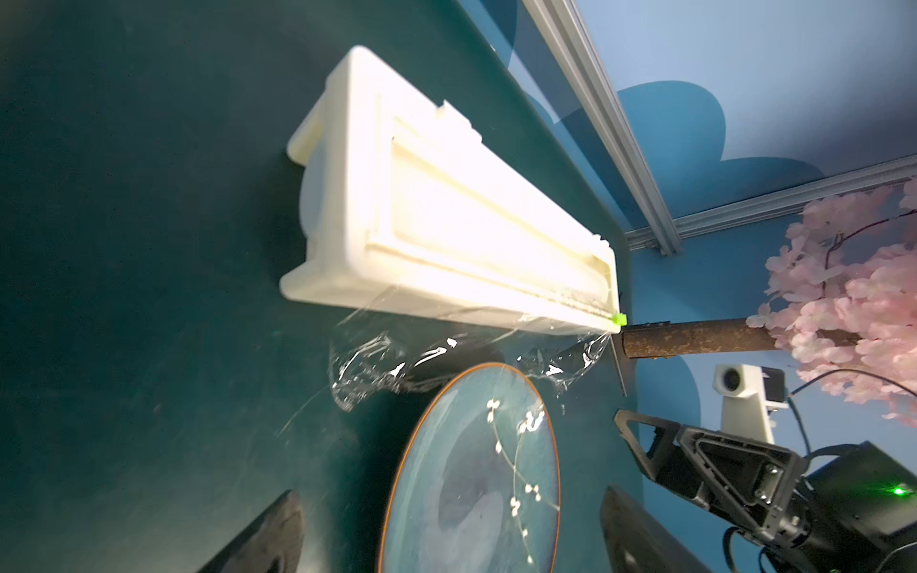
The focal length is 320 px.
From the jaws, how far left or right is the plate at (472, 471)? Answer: That's 14 mm right.
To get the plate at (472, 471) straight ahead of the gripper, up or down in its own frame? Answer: It's down in the gripper's frame.
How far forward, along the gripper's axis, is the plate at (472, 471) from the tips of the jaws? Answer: About 106 mm.
